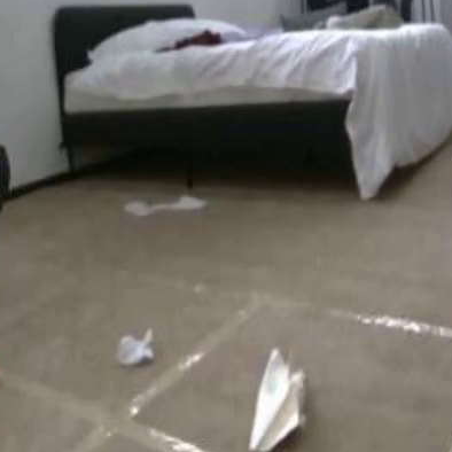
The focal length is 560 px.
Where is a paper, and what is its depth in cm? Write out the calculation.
Position in the image: (279, 414)
Endpoints: (257, 399), (302, 407)
Apparent size = sqrt((302 - 257)**2 + (407 - 399)**2) = 46 px
Physical size ~ 8.9 cm
Depth = focal length * physical size / apparent size = 560 * 8.9 / 46 = 108.3 cm
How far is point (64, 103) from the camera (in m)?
3.576
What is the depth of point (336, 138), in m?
2.504
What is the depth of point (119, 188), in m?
3.205
